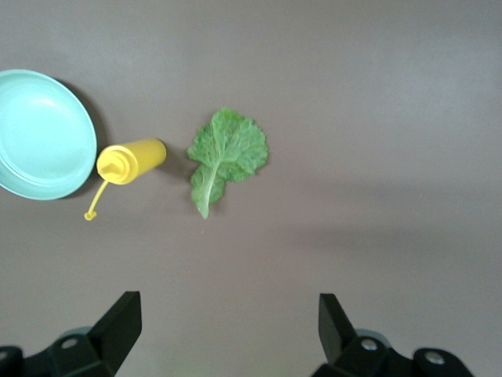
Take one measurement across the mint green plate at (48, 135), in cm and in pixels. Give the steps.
Physical span ≈ 19.2 cm
Edges: (48, 77), (48, 199)
Span in pixels = 199 - 77 = 122 px
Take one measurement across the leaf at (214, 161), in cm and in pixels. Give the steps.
Physical span ≈ 14.0 cm
Edges: (191, 183), (255, 124)
Span in pixels = √((255 - 191)² + (183 - 124)²) = 87 px
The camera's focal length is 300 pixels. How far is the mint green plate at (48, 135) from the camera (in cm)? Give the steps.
Distance = focal length · physical span / span in pixels = 300 · 19.2 / 122 = 47.2 cm
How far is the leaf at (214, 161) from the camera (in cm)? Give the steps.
Distance = focal length · physical span / span in pixels = 300 · 14.0 / 87 = 48.3 cm
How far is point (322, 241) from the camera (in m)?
0.536
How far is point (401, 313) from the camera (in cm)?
57.2
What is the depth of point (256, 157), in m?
0.488
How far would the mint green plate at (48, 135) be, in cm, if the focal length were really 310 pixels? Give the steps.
Distance = focal length · physical span / span in pixels = 310 · 19.2 / 122 = 48.8 cm
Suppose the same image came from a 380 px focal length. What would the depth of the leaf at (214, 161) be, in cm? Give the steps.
Distance = focal length · physical span / span in pixels = 380 · 14.0 / 87 = 61.1 cm
